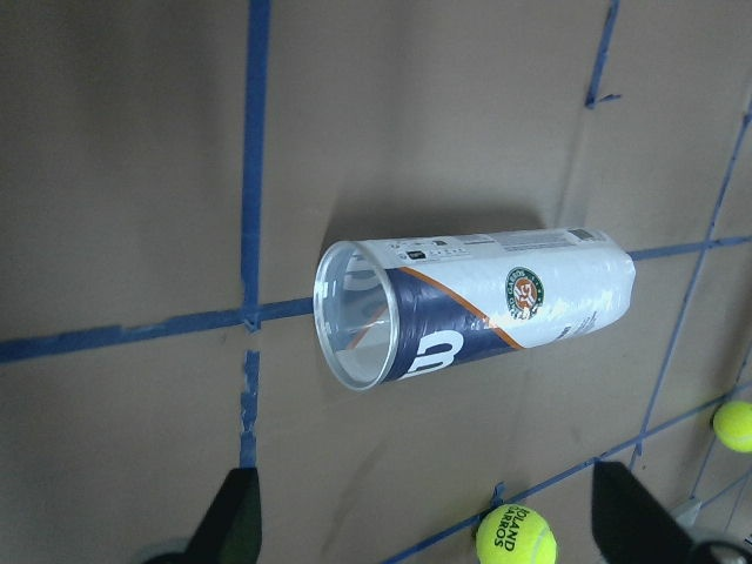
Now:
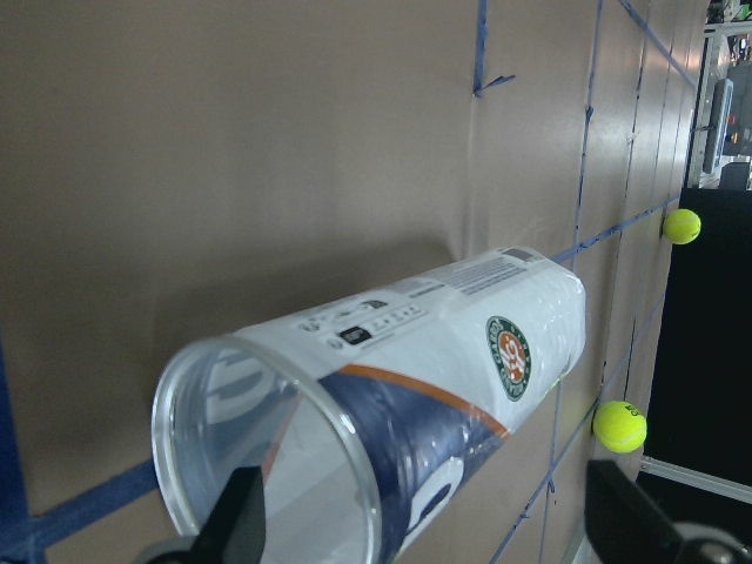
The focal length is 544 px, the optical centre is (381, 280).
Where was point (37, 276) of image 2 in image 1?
[279, 196]
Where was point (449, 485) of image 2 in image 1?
[450, 345]
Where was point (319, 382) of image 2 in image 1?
[385, 270]
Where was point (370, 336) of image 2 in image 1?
[424, 257]
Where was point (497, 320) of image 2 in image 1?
[522, 269]
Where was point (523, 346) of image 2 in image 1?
[538, 290]
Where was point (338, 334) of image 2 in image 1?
[407, 252]
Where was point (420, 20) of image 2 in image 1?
[536, 56]
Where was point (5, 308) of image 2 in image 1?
[265, 208]
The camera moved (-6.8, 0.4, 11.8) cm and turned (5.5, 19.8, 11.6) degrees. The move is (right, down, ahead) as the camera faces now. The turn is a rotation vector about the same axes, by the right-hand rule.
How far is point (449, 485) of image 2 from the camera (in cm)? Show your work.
In image 1: (450, 345)
Lens distortion: small
Corrected for the turn = (450, 345) rotated by (-5.5, -19.8, -11.6) degrees = (278, 404)
Disparity in x = 278 - 449 = -171 px
Pixels from centre = 278 - 381 = -103 px
Depth = (focal length · move right - pixels from centre · move ahead) / disparity = (544 · (-6.8) - (-103) · 11.8) / (-171) = (-3699.2 - (-1215.4)) / (-171) = -2483.8 / (-171) = 14.5 cm
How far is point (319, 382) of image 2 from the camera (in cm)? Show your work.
In image 1: (385, 270)
Lens distortion: small
Corrected for the turn = (385, 270) rotated by (-5.5, -19.8, -11.6) degrees = (194, 343)
Disparity in x = 194 - 319 = -125 px
Pixels from centre = 194 - 381 = -187 px
Depth = (focal length · move right - pixels from centre · move ahead) / disparity = (544 · (-6.8) - (-187) · 11.8) / (-125) = (-3699.2 - (-2206.6)) / (-125) = -1492.6 / (-125) = 11.9 cm
